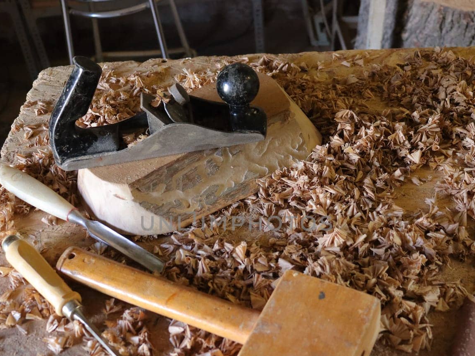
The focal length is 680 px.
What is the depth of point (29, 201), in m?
0.74
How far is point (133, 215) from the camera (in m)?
0.72
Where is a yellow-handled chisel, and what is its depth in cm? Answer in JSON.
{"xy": [59, 295], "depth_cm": 63.8}
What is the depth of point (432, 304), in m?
0.65
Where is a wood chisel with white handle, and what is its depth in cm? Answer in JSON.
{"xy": [71, 214], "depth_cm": 73.0}
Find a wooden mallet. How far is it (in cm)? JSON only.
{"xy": [274, 338], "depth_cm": 57.7}
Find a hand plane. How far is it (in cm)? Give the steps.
Location: (155, 122)
Opposite edges: (49, 130), (264, 112)
Apparent span = √((264 − 49)² + (130 − 112)²) = 216 px
Actual span ≈ 23.1 cm
Depth = focal length × actual span ÷ apparent span = 680 × 23.1 ÷ 216 = 72.7 cm
